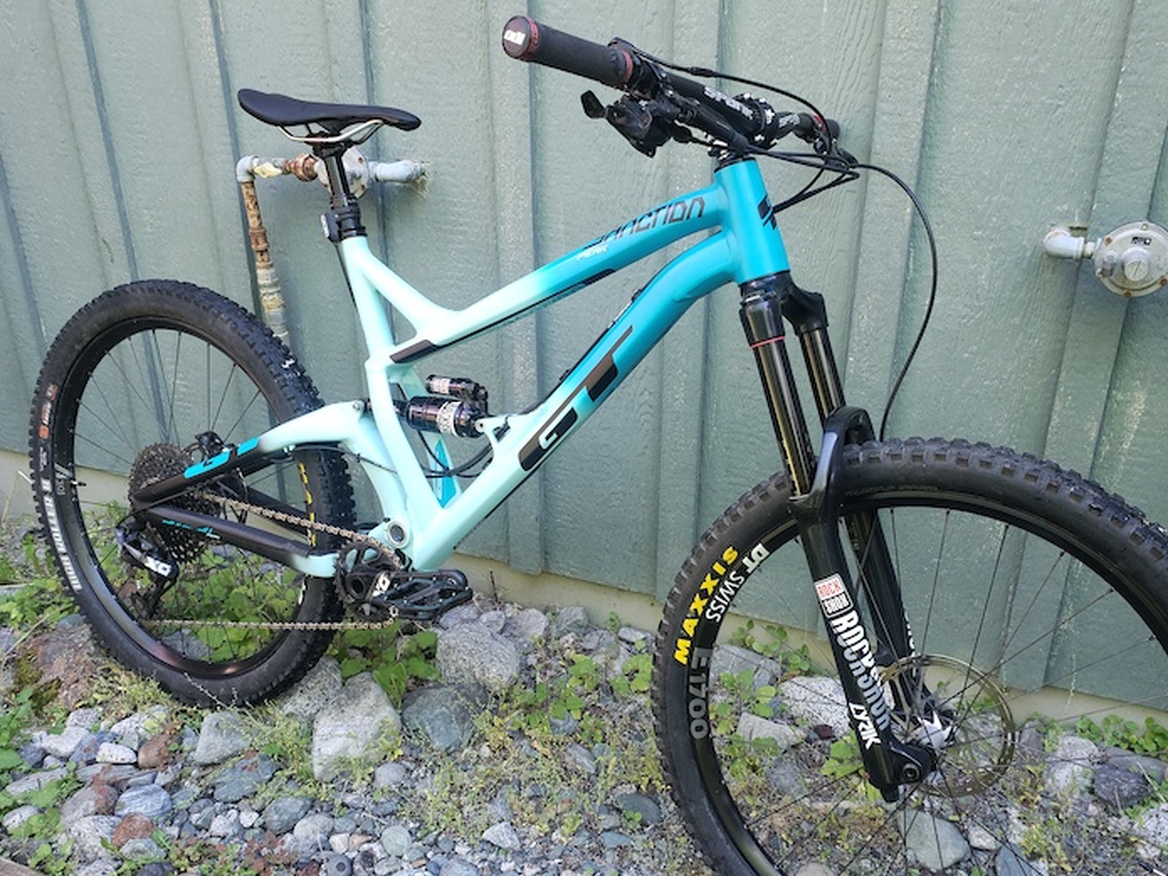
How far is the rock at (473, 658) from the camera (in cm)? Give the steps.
Edges: (435, 657), (521, 657)
Actual size ≈ 15.1 cm
Apparent size = 521 - 435 = 86 px
Focal length ≈ 1010 px
Depth = focal length · actual size / apparent size = 1010 · 15.1 / 86 = 177.3 cm
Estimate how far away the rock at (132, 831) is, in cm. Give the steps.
Edges: (111, 841), (154, 825)
Actual size ≈ 6.6 cm
Apparent size = √((154 - 111)² + (841 - 825)²) = 46 px
Depth = focal length · actual size / apparent size = 1010 · 6.6 / 46 = 144.9 cm
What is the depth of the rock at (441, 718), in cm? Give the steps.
Edges: (401, 718), (472, 718)
Actual size ≈ 11.6 cm
Apparent size = 472 - 401 = 71 px
Depth = focal length · actual size / apparent size = 1010 · 11.6 / 71 = 165.0 cm
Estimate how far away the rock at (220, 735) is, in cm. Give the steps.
Edges: (197, 739), (250, 739)
Actual size ≈ 8.8 cm
Apparent size = 250 - 197 = 53 px
Depth = focal length · actual size / apparent size = 1010 · 8.8 / 53 = 167.7 cm
